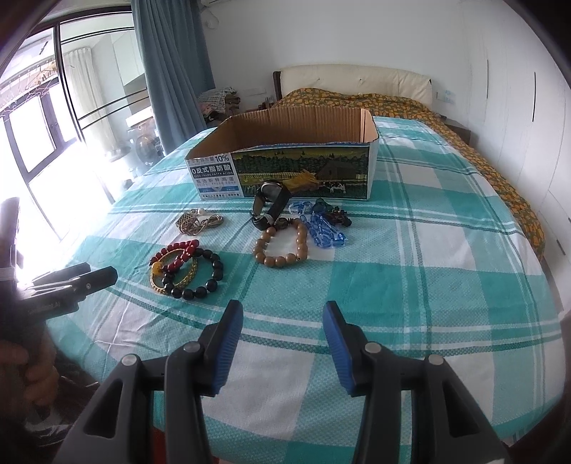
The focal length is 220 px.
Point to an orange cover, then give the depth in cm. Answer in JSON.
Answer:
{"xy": [393, 100], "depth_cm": 159.5}

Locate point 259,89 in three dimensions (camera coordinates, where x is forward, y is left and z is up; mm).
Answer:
(2082, 261, 1847)

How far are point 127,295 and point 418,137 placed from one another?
70.7 cm

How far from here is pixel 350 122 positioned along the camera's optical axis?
0.370 meters

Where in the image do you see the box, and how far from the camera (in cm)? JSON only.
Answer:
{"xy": [286, 161], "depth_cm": 26.9}

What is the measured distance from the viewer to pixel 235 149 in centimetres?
45.7

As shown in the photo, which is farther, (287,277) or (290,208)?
(290,208)

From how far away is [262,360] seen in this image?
160 millimetres

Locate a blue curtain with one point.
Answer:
[171,64]

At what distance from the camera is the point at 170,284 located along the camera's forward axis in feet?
0.697

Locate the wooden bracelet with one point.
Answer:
(282, 246)

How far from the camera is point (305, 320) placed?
18.1 centimetres

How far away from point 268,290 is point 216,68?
291.6 cm

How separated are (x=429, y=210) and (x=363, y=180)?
0.106m

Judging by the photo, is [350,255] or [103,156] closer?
[350,255]

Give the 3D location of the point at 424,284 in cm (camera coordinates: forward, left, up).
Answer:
(18.1, -14.0, -3.7)

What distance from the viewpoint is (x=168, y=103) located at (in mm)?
1363

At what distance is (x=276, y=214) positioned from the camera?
26.4cm

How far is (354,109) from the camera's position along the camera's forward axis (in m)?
0.348

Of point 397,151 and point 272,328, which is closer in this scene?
point 272,328

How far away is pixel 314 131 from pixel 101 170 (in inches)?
120.88
